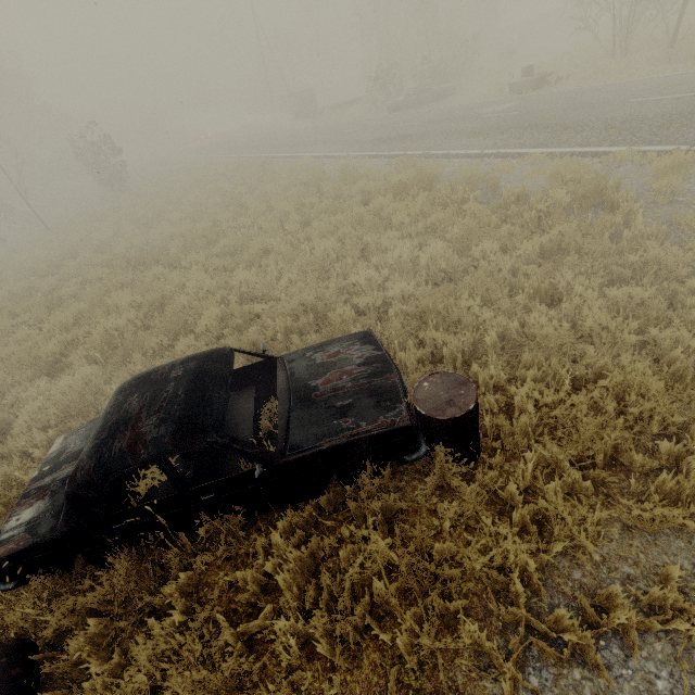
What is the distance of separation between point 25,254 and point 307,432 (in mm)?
20677

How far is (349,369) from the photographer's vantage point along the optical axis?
367cm

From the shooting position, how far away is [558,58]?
810 inches

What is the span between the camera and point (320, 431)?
3172 mm

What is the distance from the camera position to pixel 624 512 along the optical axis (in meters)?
2.73

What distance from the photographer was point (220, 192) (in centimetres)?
1484

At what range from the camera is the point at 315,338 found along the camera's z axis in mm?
5449

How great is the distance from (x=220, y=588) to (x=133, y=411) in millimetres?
1849

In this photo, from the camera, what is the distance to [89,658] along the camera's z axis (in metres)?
2.84

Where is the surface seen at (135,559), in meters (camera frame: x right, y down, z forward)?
(-2.01, 2.01, 3.29)

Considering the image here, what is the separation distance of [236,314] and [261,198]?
873cm

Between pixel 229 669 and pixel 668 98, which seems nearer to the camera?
pixel 229 669

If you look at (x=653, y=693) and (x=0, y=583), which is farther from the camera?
(x=0, y=583)

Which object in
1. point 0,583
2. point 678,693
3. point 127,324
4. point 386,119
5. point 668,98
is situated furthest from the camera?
point 386,119

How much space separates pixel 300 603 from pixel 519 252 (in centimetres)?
551

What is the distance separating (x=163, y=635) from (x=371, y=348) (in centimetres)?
312

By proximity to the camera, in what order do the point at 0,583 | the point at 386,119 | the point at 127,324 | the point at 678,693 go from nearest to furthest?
the point at 678,693 → the point at 0,583 → the point at 127,324 → the point at 386,119

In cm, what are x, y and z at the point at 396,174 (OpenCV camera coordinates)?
(142, -496, 996)

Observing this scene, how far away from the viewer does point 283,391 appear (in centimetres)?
371

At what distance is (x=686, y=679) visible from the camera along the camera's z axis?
207cm

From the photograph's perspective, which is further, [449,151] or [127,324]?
[449,151]

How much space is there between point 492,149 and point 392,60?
23.6m

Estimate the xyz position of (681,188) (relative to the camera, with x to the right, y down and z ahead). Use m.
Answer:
(5.41, -2.58, 5.63)
